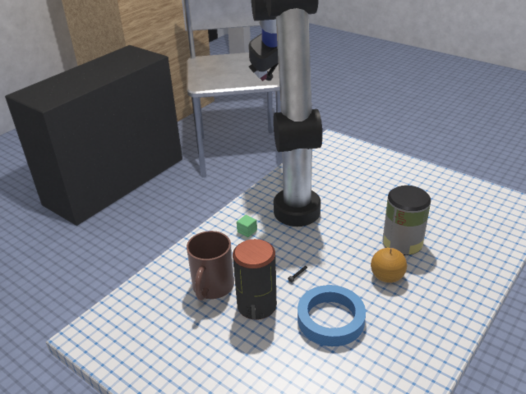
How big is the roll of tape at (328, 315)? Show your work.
Physical size ~ 10.5 cm
Edges: (297, 315), (365, 315)
Size in the image = 365 - 297 = 68 px
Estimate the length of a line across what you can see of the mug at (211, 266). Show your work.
Physical size ~ 11.4 cm
Edges: (206, 232), (216, 298)
Size in the image = sqrt((216 - 206)**2 + (298 - 232)**2) = 67 px
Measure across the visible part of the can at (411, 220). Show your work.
Physical size ~ 7.0 cm
Edges: (386, 216), (426, 223)
Size in the image = sqrt((426 - 386)**2 + (223 - 216)**2) = 41 px
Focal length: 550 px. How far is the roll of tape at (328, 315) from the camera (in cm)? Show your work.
Depth = focal length * physical size / size in the image = 550 * 10.5 / 68 = 84.9 cm
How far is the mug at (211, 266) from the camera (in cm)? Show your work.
Depth = focal length * physical size / size in the image = 550 * 11.4 / 67 = 93.6 cm
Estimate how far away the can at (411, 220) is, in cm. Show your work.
Depth = focal length * physical size / size in the image = 550 * 7.0 / 41 = 93.9 cm
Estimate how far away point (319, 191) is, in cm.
117.8
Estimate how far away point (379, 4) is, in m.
4.01
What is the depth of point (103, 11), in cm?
268.2
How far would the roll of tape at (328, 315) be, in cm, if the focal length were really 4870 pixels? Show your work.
Depth = focal length * physical size / size in the image = 4870 * 10.5 / 68 = 752.0 cm
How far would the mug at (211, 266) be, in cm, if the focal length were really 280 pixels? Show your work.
Depth = focal length * physical size / size in the image = 280 * 11.4 / 67 = 47.6 cm
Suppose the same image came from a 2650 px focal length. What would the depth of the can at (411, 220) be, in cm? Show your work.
Depth = focal length * physical size / size in the image = 2650 * 7.0 / 41 = 452.4 cm
